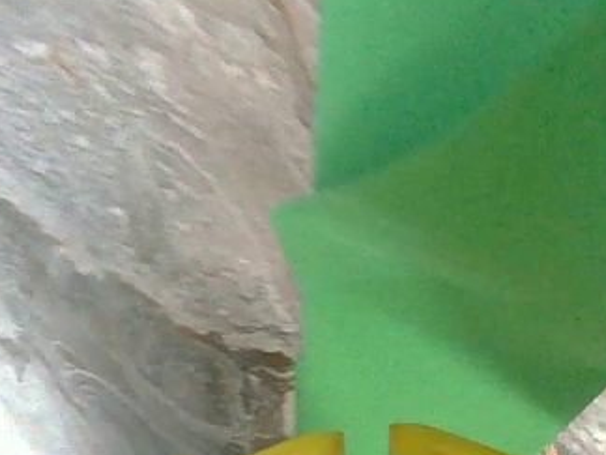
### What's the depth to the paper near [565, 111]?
7.7 cm

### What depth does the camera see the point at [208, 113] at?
13.5 cm

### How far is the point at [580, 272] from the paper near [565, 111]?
2.0 cm

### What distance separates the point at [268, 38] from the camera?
11.9 cm

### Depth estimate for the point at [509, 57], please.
8.1 cm

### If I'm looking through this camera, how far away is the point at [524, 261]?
8.9 cm

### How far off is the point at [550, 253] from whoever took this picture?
8.6 cm

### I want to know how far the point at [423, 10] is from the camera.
9.1 cm

